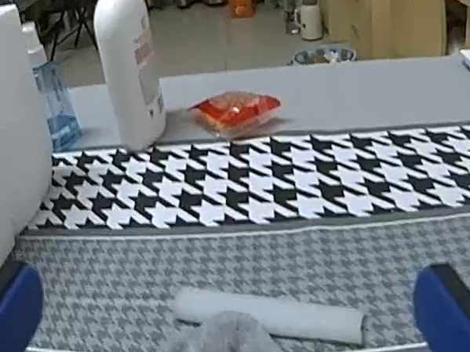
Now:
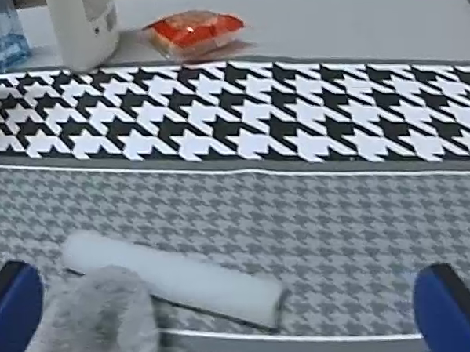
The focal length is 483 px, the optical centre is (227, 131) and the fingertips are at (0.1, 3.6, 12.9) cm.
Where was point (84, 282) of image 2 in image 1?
[208, 326]
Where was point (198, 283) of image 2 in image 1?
[295, 318]
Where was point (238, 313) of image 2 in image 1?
[332, 336]
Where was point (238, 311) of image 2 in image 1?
[332, 335]
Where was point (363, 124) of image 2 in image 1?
[396, 182]
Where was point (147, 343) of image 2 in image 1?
out of view
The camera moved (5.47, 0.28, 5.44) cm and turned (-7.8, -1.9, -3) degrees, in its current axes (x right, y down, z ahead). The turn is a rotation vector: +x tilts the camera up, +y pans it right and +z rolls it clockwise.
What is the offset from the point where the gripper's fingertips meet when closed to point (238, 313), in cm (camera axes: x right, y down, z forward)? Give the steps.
Match in image 1: (332, 336)
Lens distortion: too large to triangulate
Depth by eye ≈ 19.2 cm
Right of the camera ≈ 0.5 cm
Down from the camera ≈ 7.6 cm
Offset = (right, down, depth) − fingertips = (0.5, 7.6, 19.2) − (0.1, 3.6, 12.9) = (0.4, 4.0, 6.3) cm
Between the fingers? no
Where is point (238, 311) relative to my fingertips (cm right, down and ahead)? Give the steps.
Match in image 1: (332, 335)
Lens distortion: too large to triangulate
Depth by eye ≈ 19.2 cm
Right of the camera ≈ 0.5 cm
Down from the camera ≈ 7.5 cm
Offset = (right, down, depth) − fingertips = (0.5, 7.5, 19.2) − (0.1, 3.6, 12.9) = (0.4, 3.9, 6.3) cm
Between the fingers? no
